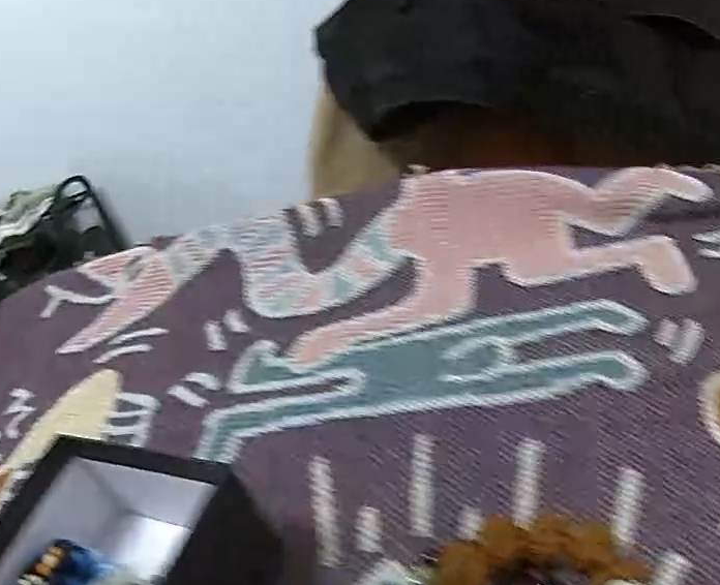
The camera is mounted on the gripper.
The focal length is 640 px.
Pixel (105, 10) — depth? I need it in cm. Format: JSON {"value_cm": 151.2}
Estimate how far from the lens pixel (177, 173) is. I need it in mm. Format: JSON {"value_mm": 1806}
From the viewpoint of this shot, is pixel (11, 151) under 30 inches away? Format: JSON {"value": false}
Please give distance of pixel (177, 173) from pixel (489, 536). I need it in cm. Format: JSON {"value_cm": 175.7}
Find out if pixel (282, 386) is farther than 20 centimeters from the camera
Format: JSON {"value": true}
